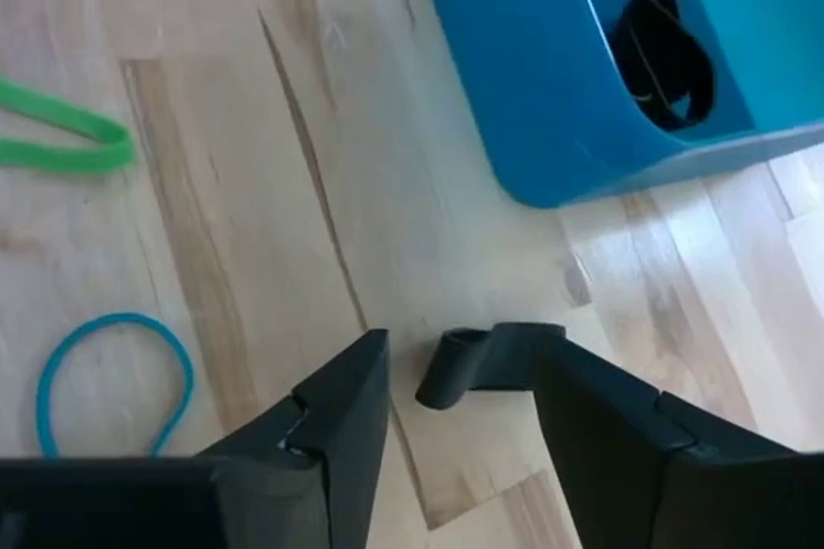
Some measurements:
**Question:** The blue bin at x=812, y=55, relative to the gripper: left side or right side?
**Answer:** The blue bin at x=812, y=55? right.

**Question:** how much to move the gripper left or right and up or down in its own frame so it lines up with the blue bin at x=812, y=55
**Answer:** The gripper should go 17.0 cm right and 6.9 cm up.

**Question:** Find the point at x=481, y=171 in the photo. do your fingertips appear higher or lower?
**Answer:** The fingertips are lower in the photo.

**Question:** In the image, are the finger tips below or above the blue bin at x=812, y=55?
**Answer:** In the image, the finger tips are below the blue bin at x=812, y=55.

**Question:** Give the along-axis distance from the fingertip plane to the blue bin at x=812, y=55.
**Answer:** Around 15.4 cm to go.

